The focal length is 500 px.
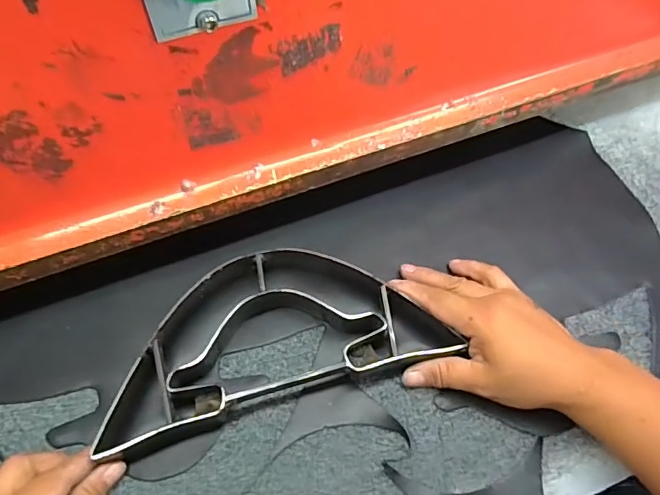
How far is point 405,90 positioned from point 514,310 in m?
0.191

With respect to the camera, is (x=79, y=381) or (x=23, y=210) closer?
(x=23, y=210)

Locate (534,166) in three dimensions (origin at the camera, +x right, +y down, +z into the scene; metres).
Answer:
(0.208, -0.082, 0.505)

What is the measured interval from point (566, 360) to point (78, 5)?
0.358 m

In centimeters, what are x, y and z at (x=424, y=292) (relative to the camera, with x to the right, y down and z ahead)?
(7.1, 3.4, 37.4)

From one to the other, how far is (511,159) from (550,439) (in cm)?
27.6

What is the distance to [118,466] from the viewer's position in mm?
341

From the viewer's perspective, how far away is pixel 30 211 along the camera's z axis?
344 mm

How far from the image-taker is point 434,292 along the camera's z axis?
0.371m

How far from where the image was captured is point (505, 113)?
1.439 feet

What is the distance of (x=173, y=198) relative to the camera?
1.251 feet

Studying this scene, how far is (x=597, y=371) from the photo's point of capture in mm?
333

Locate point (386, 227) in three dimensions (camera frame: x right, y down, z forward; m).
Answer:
(0.053, -0.019, 0.470)

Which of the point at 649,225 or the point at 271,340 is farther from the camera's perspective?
the point at 649,225

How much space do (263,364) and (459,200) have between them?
0.815 ft

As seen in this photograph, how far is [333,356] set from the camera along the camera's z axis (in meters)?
0.391

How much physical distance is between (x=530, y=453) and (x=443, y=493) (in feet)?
0.230

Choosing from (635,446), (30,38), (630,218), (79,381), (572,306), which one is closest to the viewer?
(30,38)

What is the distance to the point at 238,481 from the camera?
34.5cm

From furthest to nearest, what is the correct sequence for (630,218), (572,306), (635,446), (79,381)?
1. (630,218)
2. (572,306)
3. (79,381)
4. (635,446)

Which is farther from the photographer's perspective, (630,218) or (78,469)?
(630,218)

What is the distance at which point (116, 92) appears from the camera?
30.1 centimetres

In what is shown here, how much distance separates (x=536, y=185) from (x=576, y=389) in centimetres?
23.3
